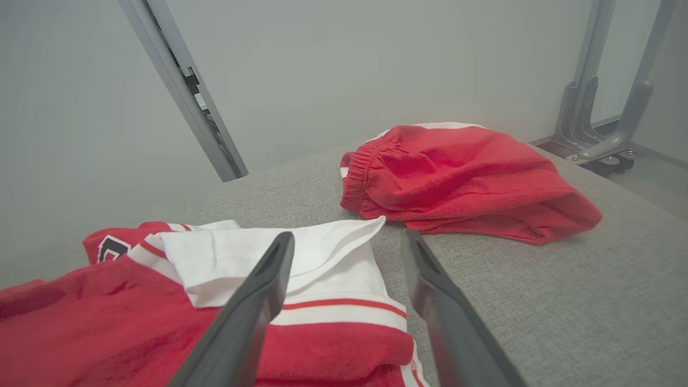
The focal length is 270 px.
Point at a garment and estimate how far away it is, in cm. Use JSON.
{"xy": [445, 176], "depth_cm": 19.3}
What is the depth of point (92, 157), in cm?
57.1
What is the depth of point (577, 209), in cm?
16.4
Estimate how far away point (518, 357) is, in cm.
13.5
